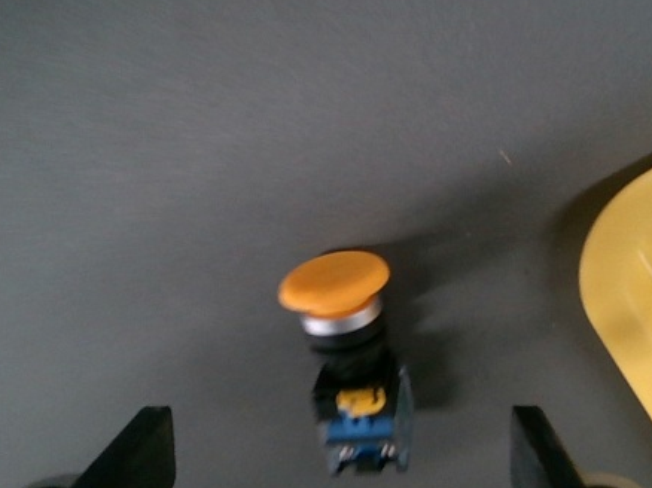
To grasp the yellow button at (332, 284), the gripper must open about 3.6 cm.
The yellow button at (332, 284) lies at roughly 19.4 cm from the camera.
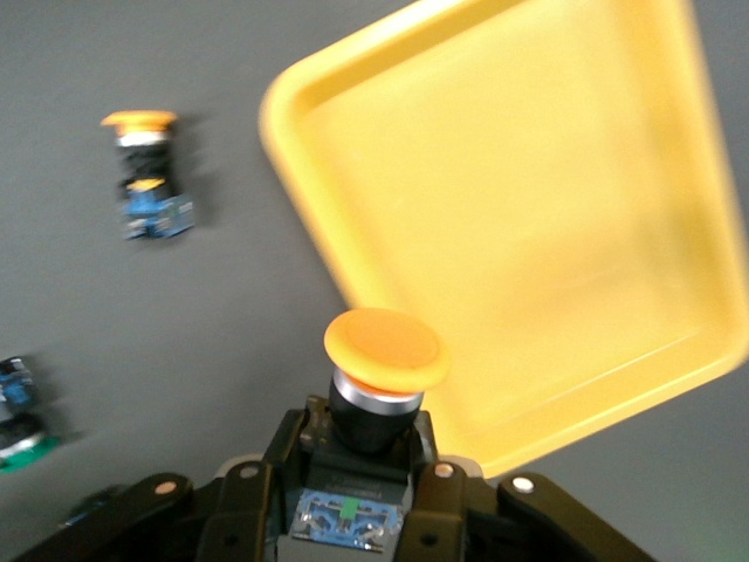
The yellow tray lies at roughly 32.1 cm from the camera.
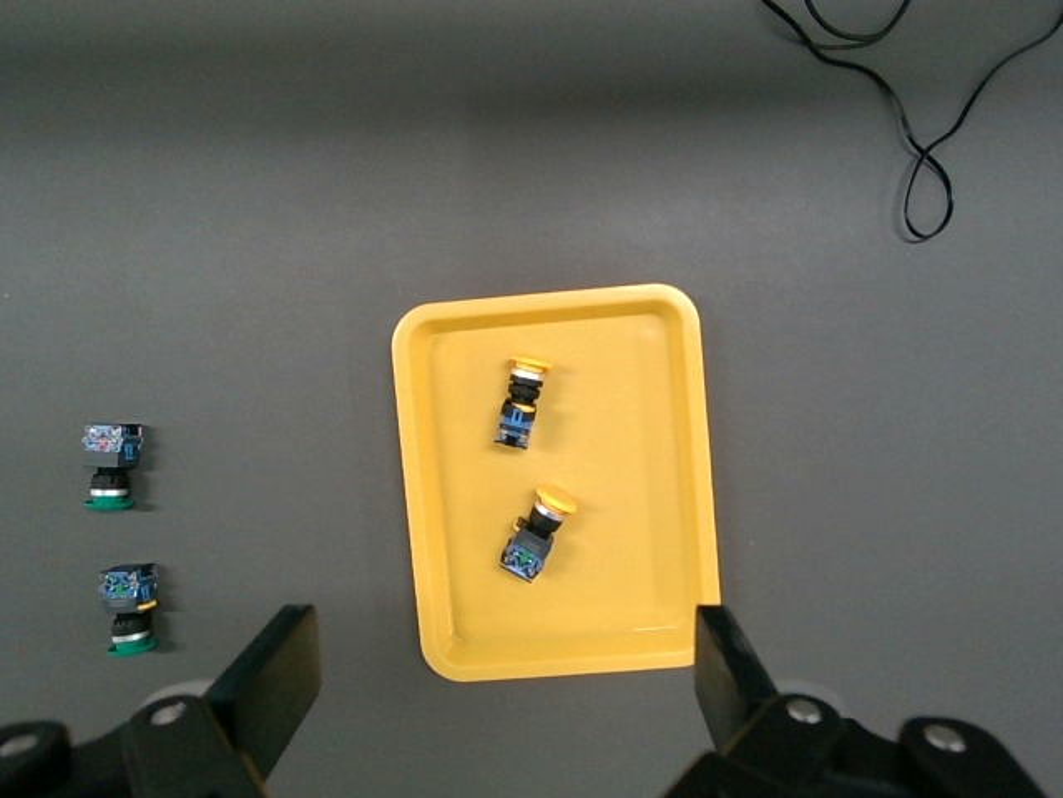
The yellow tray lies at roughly 57.9 cm from the camera.
